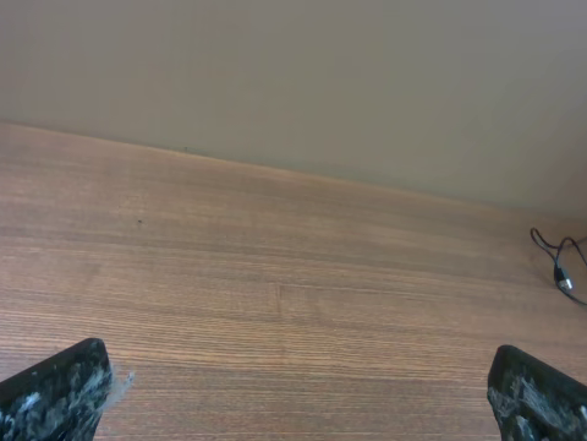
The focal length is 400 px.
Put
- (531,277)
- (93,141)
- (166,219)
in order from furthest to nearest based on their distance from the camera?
(93,141) → (531,277) → (166,219)

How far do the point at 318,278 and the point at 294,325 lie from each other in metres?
0.076

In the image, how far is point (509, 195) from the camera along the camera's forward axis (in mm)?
717

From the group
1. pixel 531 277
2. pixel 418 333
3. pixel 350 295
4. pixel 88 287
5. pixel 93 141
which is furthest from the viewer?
pixel 93 141

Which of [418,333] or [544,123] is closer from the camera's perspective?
[418,333]

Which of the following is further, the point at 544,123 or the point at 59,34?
the point at 544,123

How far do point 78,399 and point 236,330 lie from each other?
250 mm

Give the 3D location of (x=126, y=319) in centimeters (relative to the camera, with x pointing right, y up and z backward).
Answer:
(-13.1, -7.7, -31.3)

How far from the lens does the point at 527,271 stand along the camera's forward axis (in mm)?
523

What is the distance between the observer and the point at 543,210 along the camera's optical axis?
74.2 cm

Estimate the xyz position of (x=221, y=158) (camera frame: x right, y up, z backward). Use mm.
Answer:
(-109, 95, -614)

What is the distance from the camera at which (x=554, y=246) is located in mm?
610

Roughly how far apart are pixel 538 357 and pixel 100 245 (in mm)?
438

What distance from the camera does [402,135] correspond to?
0.637 m

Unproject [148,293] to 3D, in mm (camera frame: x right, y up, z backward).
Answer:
(-123, -62, -342)

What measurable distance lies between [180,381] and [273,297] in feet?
0.394

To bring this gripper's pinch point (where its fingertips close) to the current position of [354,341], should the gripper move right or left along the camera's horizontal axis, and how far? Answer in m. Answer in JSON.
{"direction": "right", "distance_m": 0.051}

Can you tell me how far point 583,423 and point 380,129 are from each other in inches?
23.49

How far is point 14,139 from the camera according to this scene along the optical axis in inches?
20.44

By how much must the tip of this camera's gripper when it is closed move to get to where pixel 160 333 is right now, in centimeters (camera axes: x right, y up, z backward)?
(-10.4, -5.3, -21.2)

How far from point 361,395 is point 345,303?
0.333 ft

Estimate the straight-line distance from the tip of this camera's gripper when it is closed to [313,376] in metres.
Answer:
0.227

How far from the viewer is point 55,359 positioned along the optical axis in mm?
79

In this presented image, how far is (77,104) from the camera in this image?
561 millimetres

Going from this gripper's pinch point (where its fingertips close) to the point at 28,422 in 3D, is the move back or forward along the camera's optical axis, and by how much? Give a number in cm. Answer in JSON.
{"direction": "back", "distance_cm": 2.6}

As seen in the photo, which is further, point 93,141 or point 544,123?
point 544,123

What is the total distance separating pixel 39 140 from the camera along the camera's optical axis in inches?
21.04
